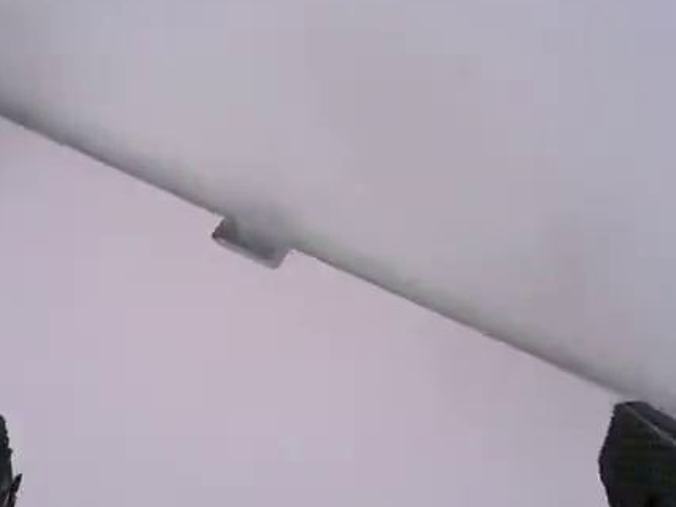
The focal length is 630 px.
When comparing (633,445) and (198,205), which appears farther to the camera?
(198,205)

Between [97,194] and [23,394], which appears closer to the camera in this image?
[23,394]

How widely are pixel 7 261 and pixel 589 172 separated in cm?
43.4

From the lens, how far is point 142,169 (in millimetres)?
591

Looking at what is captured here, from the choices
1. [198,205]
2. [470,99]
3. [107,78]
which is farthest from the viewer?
[198,205]

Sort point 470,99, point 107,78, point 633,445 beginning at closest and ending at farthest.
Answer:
point 633,445 → point 470,99 → point 107,78

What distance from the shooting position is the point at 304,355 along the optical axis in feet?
1.56

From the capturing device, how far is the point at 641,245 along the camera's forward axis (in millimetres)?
453

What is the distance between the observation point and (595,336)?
51.8cm

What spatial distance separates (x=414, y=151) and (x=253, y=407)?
22.0 cm

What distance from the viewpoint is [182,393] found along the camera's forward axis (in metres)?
0.43

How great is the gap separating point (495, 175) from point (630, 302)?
0.14m

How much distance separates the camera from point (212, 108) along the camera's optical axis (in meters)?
0.52

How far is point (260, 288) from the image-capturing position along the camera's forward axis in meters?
0.51

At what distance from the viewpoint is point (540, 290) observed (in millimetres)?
510

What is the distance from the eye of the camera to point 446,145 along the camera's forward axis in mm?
457

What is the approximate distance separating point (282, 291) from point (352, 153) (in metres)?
0.13

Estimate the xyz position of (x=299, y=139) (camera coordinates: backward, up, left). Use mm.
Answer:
(-502, 93, 31)

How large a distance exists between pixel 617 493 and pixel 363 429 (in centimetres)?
36.0

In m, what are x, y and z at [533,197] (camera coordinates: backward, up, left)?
(-0.460, 0.041, -0.142)

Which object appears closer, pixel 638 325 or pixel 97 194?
pixel 638 325

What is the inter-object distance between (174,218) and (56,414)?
199 millimetres

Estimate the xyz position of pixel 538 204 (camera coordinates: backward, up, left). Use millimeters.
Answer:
(-461, 36, -146)
